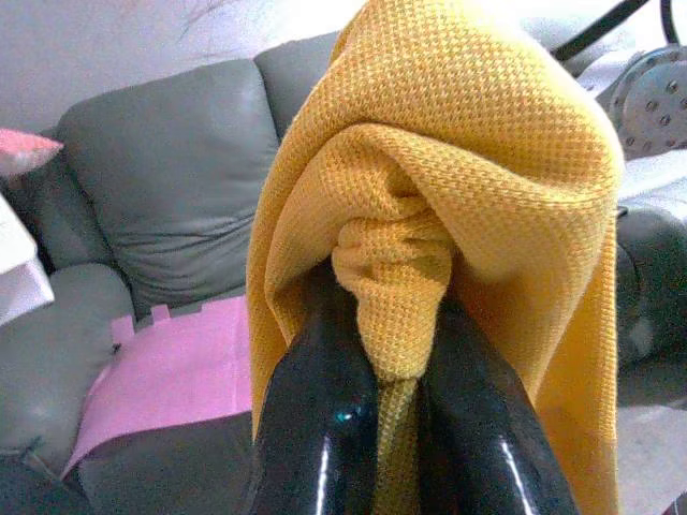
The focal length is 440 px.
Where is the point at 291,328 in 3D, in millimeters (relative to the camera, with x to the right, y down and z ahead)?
(-10, 15, 87)

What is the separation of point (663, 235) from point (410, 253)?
1043 mm

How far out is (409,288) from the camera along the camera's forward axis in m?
0.065

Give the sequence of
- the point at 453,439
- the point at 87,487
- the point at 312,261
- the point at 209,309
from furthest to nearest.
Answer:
the point at 209,309, the point at 87,487, the point at 312,261, the point at 453,439

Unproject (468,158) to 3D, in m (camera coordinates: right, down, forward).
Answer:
(0.018, -0.014, 0.063)

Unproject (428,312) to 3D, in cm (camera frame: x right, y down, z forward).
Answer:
(1.3, 0.9, 6.5)

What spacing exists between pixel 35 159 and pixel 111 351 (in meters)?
0.491

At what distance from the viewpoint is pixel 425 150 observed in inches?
2.50

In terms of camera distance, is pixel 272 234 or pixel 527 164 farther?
pixel 272 234

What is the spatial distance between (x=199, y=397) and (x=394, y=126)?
2.511 ft

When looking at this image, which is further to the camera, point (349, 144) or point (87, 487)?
point (87, 487)

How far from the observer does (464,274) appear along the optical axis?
0.247 feet

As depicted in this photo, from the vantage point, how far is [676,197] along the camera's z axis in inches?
36.84

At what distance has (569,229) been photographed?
2.45 inches

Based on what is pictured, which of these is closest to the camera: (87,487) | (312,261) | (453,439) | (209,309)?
(453,439)

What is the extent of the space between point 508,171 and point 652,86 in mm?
227

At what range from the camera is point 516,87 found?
0.061m

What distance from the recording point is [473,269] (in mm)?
72

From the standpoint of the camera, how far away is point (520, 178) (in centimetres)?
6.2

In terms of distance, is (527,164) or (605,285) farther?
(605,285)

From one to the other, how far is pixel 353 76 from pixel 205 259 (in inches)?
43.66

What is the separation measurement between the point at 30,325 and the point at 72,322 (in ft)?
0.233

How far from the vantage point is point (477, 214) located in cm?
6.2
